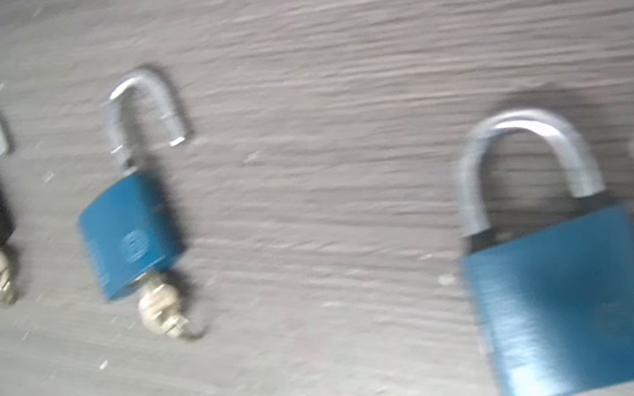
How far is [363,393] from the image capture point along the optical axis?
0.570ft

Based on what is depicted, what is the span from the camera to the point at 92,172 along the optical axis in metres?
0.245

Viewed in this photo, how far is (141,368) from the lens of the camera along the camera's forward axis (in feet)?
0.763

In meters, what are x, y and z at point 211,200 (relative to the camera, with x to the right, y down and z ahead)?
(-0.038, 0.001, 0.207)

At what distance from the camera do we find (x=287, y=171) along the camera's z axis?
18.7cm

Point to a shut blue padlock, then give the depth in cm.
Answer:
(568,305), 12.2 cm

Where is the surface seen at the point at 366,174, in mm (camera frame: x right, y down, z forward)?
(17, -7, 170)

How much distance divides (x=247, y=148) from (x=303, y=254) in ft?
0.139

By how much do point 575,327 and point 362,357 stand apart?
0.073 metres

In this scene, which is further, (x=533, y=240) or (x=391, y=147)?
(x=391, y=147)

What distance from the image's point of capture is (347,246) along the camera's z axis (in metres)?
0.174

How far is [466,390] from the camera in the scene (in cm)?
15.4

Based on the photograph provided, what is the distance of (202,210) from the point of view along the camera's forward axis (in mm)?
210

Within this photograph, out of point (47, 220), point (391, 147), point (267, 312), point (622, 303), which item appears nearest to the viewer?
point (622, 303)

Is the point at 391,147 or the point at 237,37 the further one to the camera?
the point at 237,37

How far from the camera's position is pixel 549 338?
124mm

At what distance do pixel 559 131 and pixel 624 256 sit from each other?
0.109 feet

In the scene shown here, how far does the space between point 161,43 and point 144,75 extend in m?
0.014
